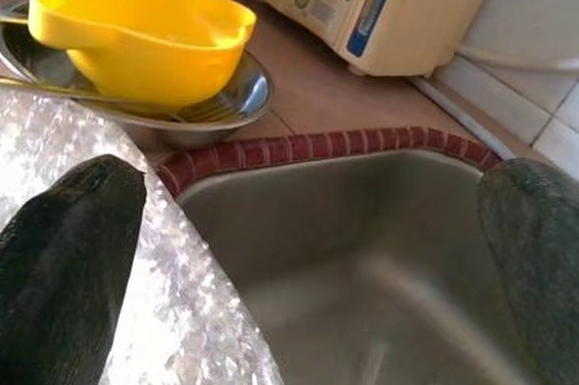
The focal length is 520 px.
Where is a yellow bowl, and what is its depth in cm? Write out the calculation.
Location: (161, 43)
Opposite edges: (29, 7), (237, 66)
Size in pixels = sqrt((237 - 29)^2 + (66 - 7)^2) = 216 px
Real size ≈ 11.1 cm
Distance = focal length * real size / size in pixels = 520 * 11.1 / 216 = 26.7 cm
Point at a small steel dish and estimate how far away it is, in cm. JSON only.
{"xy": [250, 75], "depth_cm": 34.2}
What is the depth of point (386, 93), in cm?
48.0
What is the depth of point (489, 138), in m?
0.454
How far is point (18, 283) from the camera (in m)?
0.060
